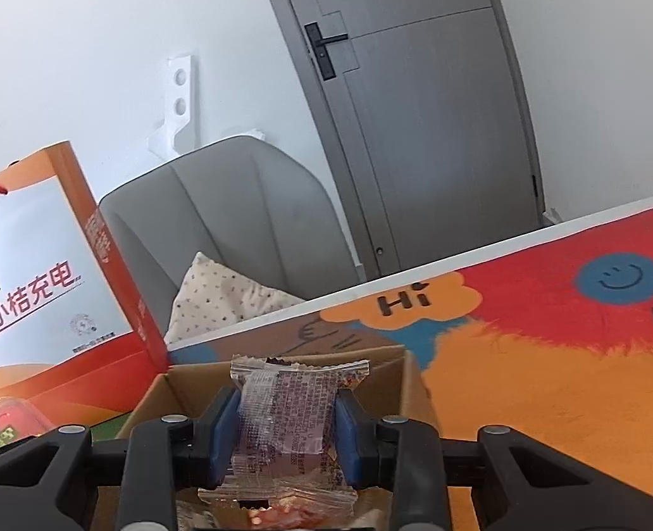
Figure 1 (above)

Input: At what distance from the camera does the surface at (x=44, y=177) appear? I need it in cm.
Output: 34 cm
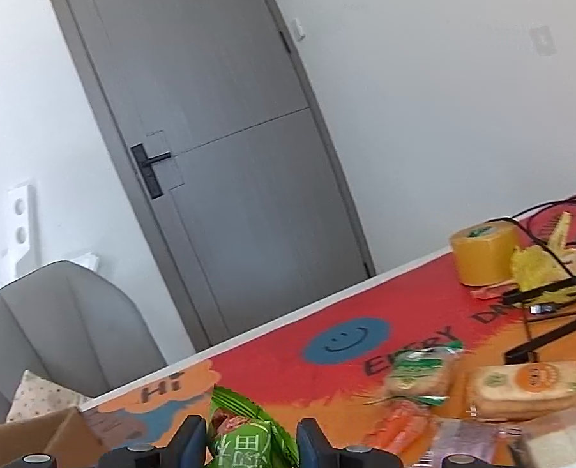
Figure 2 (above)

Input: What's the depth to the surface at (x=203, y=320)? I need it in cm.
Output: 200 cm
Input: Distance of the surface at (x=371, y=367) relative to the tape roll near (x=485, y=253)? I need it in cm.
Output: 18 cm
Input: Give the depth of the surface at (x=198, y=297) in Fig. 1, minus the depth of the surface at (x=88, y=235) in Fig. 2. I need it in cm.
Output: -101 cm
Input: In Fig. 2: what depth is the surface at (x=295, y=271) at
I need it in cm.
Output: 208 cm
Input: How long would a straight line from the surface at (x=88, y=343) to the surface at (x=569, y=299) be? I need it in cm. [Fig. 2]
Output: 92 cm
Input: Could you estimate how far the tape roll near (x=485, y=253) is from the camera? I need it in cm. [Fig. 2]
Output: 47 cm
